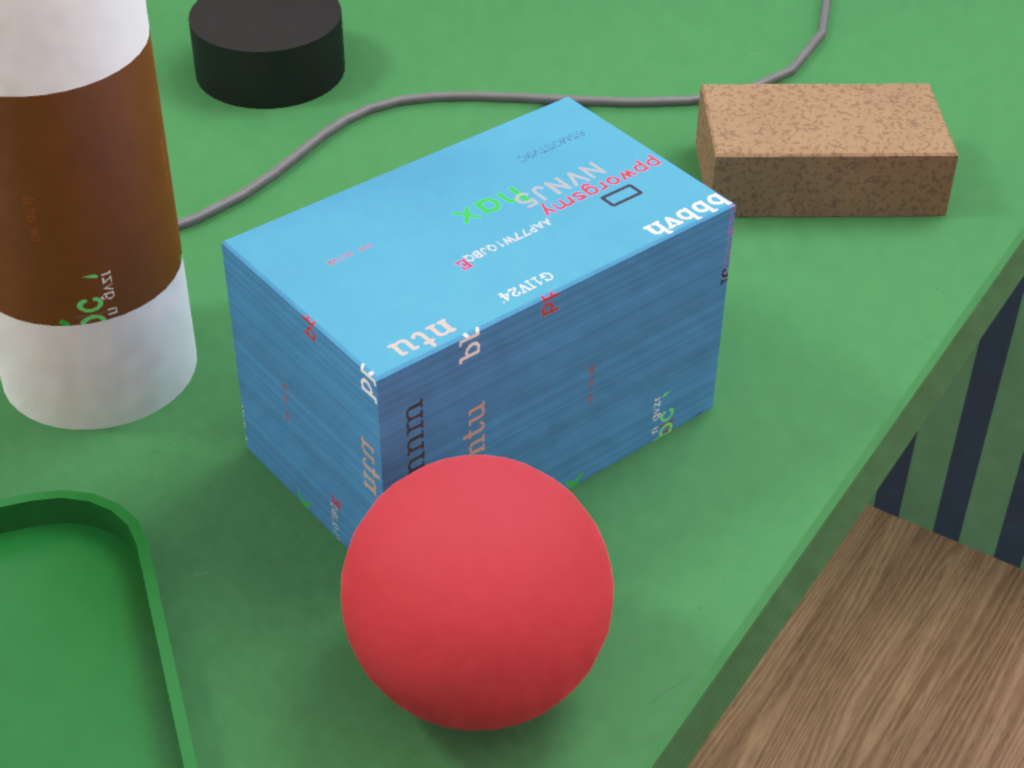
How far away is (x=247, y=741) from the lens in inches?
16.56

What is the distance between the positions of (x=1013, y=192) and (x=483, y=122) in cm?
19.6

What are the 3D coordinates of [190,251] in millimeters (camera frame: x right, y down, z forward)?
(-109, -45, 575)

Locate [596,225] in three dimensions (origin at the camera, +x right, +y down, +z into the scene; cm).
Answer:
(2.3, -4.3, 45.8)

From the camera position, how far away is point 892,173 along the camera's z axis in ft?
1.91

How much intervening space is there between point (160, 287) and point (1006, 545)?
1.01m

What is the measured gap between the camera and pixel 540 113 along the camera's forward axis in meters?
0.50

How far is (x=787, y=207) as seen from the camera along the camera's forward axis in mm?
590

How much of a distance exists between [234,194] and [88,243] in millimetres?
134

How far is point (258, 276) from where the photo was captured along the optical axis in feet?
1.45

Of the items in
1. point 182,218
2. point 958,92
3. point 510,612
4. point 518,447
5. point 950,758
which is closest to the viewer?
point 510,612

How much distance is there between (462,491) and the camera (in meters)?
0.39

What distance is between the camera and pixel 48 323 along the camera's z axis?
0.48m

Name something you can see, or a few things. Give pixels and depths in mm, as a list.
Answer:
- box [826,149]: 579 mm

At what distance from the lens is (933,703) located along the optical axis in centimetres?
125.4

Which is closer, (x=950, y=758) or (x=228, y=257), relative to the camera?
(x=228, y=257)

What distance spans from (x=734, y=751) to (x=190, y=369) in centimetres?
79.0

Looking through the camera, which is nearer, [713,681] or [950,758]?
[713,681]
